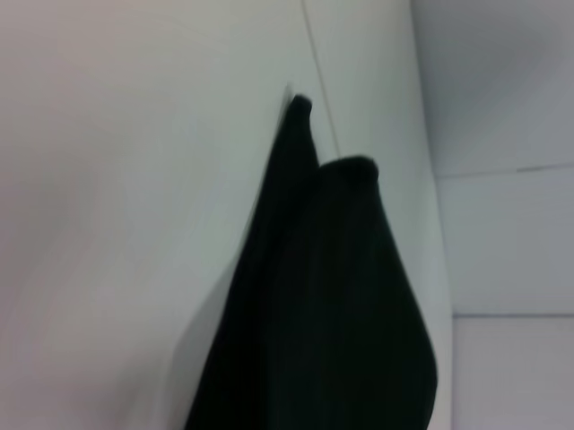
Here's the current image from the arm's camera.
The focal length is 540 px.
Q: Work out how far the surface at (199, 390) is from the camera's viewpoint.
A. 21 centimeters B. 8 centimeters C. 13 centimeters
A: A.
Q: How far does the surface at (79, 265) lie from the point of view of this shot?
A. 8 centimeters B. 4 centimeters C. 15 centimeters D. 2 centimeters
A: C.
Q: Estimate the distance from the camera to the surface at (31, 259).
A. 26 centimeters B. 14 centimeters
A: B.
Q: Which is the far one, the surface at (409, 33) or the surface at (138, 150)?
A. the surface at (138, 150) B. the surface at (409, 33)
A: B.
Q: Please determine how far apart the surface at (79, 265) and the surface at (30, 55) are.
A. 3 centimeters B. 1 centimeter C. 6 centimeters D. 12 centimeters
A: C.
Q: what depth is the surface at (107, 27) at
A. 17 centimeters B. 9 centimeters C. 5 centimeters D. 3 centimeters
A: A.
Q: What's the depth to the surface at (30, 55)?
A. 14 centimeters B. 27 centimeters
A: A.
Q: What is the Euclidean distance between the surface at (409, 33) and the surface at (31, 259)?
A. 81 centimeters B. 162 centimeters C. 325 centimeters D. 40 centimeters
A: A.
